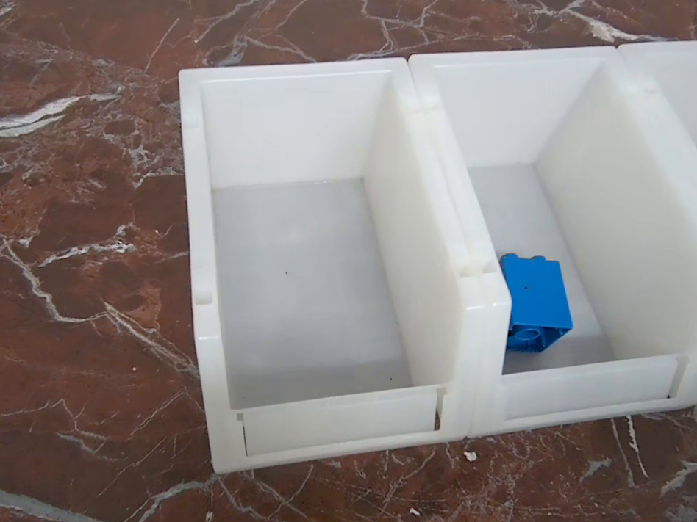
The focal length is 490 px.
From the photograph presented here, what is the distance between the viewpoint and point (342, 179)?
1.096ft

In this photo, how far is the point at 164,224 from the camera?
0.30 metres

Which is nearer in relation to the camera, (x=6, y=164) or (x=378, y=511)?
(x=378, y=511)

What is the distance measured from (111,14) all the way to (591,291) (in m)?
0.39

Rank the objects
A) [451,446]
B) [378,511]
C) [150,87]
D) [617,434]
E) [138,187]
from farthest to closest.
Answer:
[150,87], [138,187], [617,434], [451,446], [378,511]

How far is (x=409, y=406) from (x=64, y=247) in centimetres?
21.5

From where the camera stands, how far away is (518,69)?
298 millimetres

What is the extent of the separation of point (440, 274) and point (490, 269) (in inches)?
0.84

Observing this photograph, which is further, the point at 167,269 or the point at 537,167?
the point at 537,167

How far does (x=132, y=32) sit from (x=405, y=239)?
268 millimetres

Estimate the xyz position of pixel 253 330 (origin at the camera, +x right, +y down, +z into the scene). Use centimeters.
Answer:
(-5.4, 3.7, 27.1)

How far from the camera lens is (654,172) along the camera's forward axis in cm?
27.7

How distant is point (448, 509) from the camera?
24.4 cm

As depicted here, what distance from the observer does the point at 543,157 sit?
36.0 cm

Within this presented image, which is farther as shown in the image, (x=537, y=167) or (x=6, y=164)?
(x=537, y=167)

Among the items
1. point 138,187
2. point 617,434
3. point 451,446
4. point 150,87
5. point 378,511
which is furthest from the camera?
point 150,87

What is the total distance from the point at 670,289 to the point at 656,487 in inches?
3.82

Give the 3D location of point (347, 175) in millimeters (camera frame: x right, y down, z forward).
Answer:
(-3, -50, 334)

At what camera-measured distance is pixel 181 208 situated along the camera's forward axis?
306 mm

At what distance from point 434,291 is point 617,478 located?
14.1 cm

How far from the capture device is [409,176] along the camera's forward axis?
26.2 cm

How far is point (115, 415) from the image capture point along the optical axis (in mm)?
235

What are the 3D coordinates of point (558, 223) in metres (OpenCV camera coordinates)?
(0.132, -0.020, 0.346)
